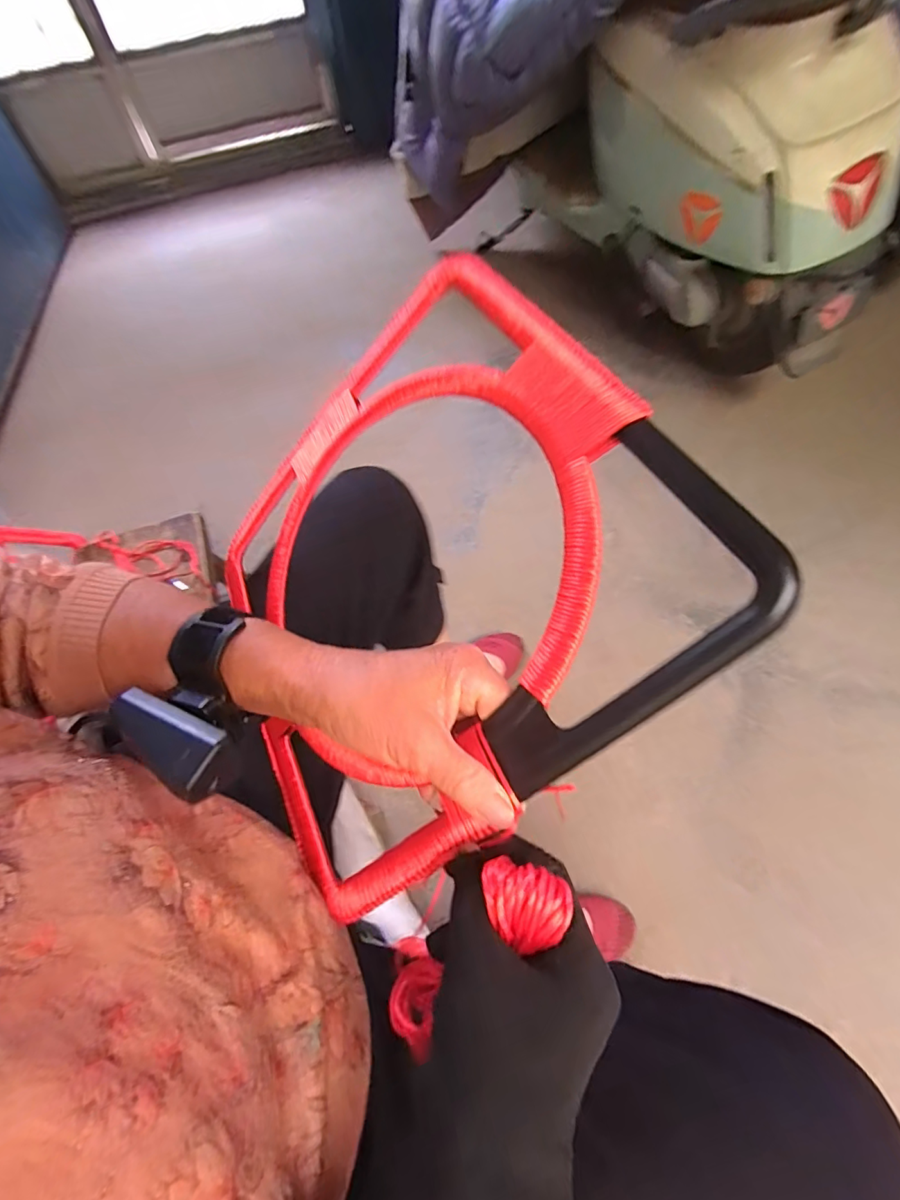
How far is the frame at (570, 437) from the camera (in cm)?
32.1
